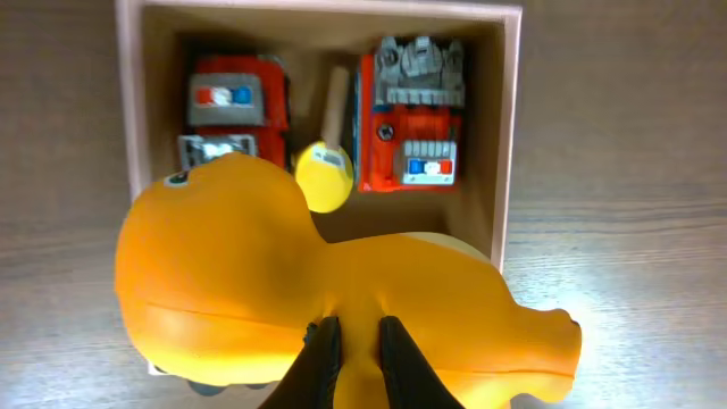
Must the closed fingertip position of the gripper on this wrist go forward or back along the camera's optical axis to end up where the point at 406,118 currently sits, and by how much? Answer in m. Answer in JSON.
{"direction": "forward", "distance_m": 0.119}

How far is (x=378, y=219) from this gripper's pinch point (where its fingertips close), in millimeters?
198

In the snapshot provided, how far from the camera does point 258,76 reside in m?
0.224

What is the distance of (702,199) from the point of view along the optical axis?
321 mm

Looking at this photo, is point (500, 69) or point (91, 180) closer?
point (500, 69)

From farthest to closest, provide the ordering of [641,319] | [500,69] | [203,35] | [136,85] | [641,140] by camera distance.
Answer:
[641,319]
[641,140]
[203,35]
[500,69]
[136,85]

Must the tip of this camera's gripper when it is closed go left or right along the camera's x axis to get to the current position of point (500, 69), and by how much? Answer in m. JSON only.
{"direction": "right", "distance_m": 0.071}

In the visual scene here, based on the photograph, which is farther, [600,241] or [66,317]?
[600,241]

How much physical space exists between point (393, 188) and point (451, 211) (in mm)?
75

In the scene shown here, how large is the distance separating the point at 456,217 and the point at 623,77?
0.598 feet

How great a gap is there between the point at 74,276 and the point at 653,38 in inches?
19.34

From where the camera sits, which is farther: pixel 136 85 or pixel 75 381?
pixel 75 381

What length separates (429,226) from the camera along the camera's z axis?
0.297 metres

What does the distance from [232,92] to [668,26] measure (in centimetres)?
34.0

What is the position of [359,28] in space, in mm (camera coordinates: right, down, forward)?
(-3, -100, 208)

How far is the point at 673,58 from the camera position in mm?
298

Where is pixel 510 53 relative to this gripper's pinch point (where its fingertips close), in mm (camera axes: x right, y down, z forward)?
(74, -110, 89)

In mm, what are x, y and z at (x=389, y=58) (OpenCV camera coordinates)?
(14, -87, 219)

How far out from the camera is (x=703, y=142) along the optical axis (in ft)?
1.024

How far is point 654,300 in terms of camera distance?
0.331 metres

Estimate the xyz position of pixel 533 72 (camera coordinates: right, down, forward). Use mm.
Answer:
(132, -105, 289)

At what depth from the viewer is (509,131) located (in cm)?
19.0

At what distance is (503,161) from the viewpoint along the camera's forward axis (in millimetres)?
196

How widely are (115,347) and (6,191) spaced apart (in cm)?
13.9

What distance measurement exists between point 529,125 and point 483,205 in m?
0.116

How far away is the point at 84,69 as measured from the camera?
25.7 centimetres

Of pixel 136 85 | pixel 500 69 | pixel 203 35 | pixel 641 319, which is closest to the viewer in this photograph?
pixel 136 85
